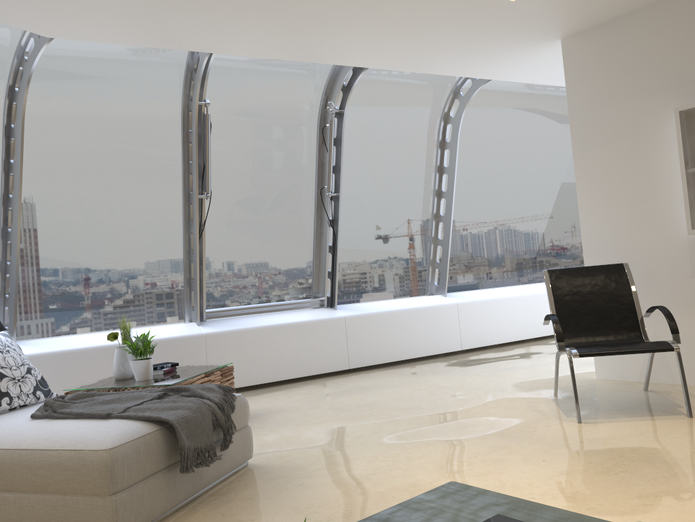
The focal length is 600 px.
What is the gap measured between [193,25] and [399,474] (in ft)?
10.8

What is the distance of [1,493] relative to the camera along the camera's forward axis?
265 centimetres

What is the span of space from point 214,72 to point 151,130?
31.9 inches

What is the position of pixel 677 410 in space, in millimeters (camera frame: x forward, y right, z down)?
(3818, 2095, 949)

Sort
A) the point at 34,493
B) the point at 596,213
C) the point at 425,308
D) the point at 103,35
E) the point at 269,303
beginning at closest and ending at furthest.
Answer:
1. the point at 34,493
2. the point at 103,35
3. the point at 596,213
4. the point at 269,303
5. the point at 425,308

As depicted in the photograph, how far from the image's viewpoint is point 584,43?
501 cm

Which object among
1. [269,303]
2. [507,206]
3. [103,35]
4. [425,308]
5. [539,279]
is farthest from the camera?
[539,279]

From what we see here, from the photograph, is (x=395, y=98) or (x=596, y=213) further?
(x=395, y=98)

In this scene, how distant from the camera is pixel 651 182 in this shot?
4650 millimetres

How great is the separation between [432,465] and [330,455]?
2.13 ft

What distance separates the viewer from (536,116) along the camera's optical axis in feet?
25.8

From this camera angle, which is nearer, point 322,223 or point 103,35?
point 103,35

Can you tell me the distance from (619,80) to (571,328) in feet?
6.71

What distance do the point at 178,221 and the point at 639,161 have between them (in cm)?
422

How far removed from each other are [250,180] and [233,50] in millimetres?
1749

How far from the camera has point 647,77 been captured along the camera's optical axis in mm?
4638

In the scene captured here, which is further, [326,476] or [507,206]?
[507,206]

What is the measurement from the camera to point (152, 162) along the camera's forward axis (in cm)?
580

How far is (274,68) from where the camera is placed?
5903 mm

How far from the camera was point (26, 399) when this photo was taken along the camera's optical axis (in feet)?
11.3

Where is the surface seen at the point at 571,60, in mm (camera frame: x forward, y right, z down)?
(5097, 1900, -1699)

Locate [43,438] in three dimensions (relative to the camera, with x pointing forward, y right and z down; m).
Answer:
(2.68, -1.35, 0.79)

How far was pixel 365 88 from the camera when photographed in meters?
6.52
